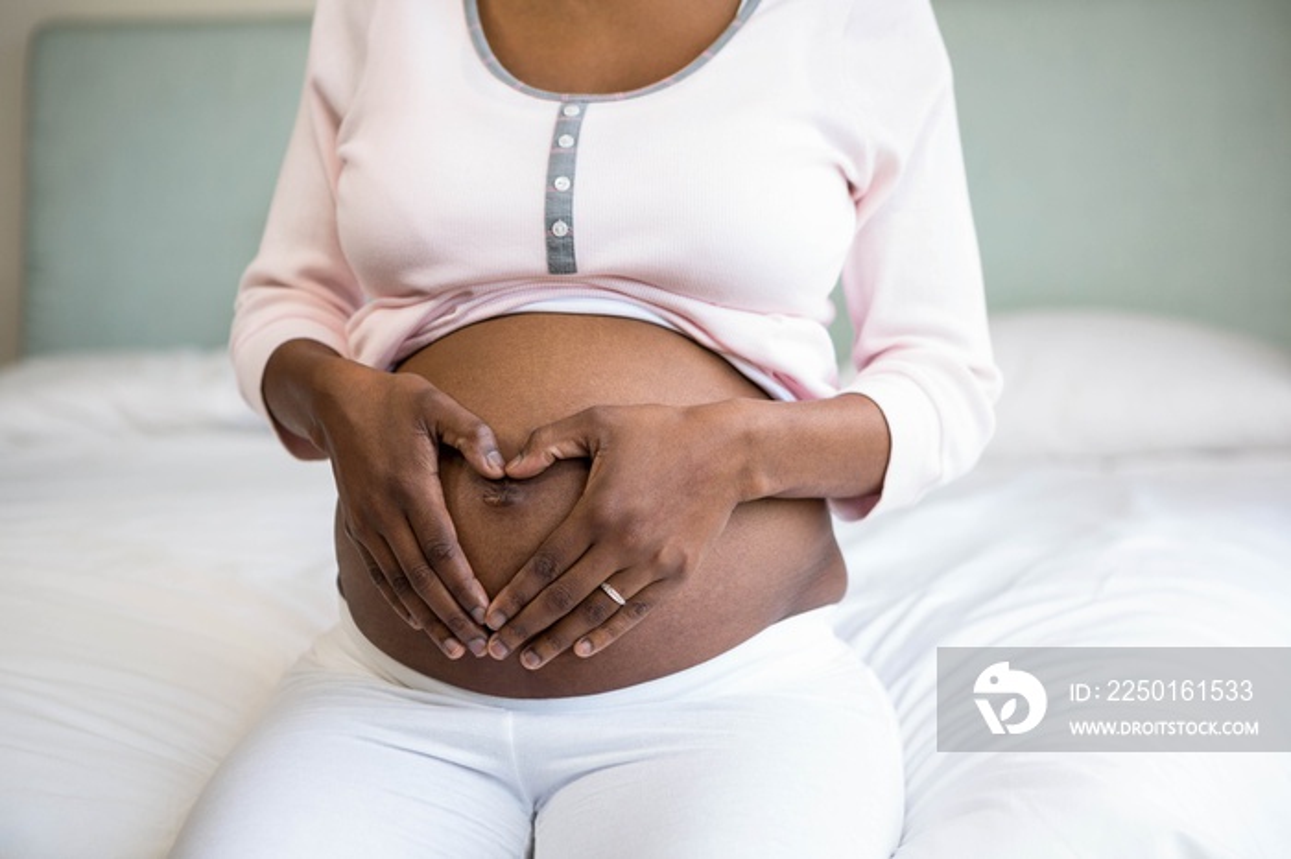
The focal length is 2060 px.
Find the depth of the pillow @ <1135, 388>. In metres, please. No need to be exact. Format: JSON
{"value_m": 2.7}
